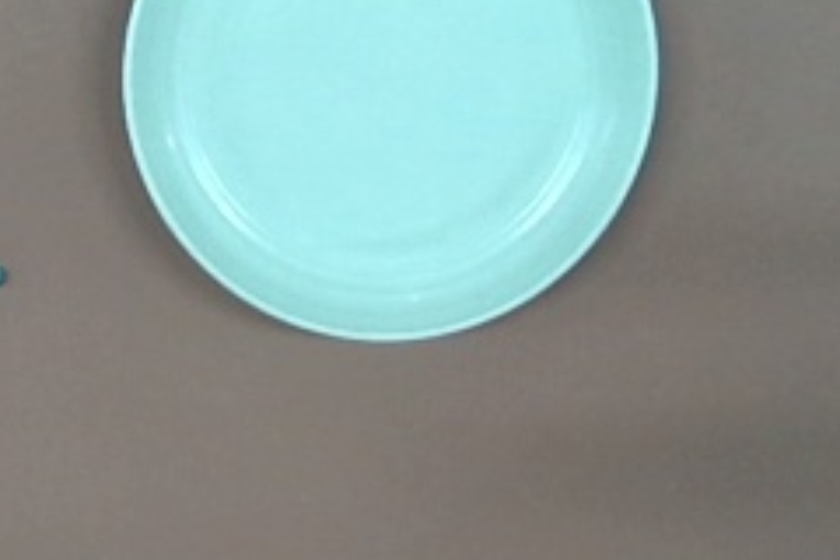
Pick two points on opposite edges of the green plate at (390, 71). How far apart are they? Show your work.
Physical size ~ 19.8 cm
Edge pixels: (124, 71), (656, 71)
Size in pixels = 656 - 124 = 532 px
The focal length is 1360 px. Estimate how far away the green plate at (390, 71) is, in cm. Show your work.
Distance = focal length * physical size / size in pixels = 1360 * 19.8 / 532 = 50.6 cm
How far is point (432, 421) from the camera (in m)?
0.570
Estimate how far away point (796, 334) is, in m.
0.552
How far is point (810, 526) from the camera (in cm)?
57.5
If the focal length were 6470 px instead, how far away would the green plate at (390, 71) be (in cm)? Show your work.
Distance = focal length * physical size / size in pixels = 6470 * 19.8 / 532 = 240.8 cm
